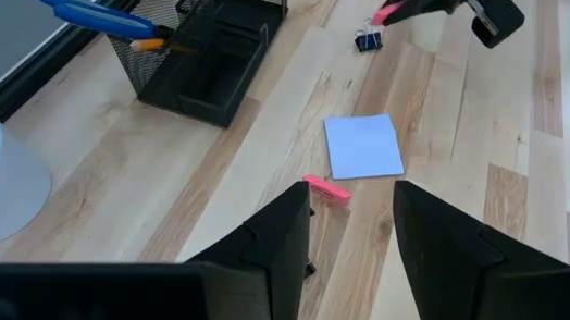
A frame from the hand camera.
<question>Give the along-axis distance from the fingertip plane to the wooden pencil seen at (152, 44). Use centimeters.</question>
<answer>20.0 cm along the approach axis.</answer>
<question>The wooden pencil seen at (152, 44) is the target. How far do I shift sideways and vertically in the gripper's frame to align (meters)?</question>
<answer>The gripper should go 0.150 m left and 0.029 m up.</answer>
